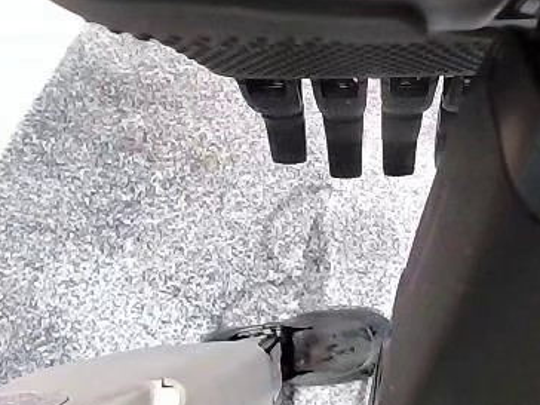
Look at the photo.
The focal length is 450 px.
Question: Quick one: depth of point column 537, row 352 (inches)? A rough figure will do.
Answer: 2

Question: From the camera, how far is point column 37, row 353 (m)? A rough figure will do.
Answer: 0.48

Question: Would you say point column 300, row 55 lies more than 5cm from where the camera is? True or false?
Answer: True

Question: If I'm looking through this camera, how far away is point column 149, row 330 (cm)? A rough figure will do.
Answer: 47

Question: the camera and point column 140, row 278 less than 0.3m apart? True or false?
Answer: False

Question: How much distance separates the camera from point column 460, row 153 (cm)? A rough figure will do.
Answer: 6

